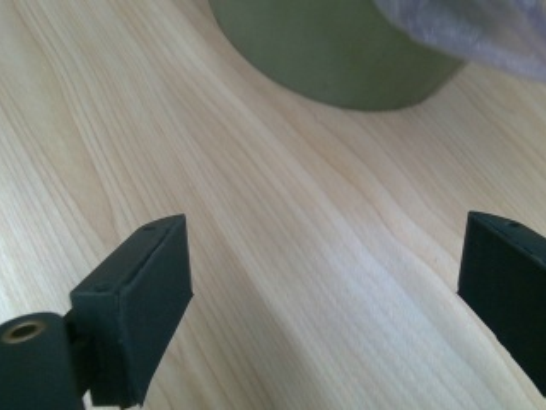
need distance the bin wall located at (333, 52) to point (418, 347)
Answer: About 13.3 centimetres.
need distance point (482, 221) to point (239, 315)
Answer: About 9.6 centimetres.
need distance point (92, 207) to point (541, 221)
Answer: About 22.3 centimetres.
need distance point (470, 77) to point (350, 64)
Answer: About 10.9 centimetres.
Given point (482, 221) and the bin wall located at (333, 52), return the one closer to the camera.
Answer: Point (482, 221).
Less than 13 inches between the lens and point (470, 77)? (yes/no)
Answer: Yes.
